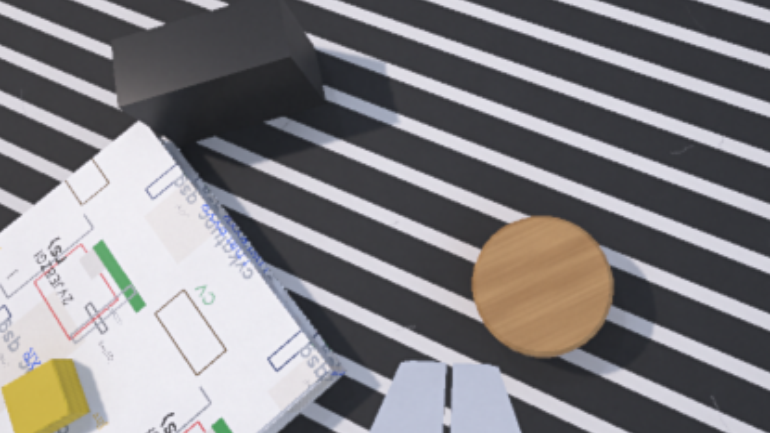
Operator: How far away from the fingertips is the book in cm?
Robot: 17.0 cm
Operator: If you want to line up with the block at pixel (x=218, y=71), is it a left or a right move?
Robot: left
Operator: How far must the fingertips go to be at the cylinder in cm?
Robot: 12.2 cm
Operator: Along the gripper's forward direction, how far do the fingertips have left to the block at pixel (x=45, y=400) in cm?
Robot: 7.7 cm
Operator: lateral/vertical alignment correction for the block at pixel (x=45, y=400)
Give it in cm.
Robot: left: 13.4 cm, down: 9.8 cm
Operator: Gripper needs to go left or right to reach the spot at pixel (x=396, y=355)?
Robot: left
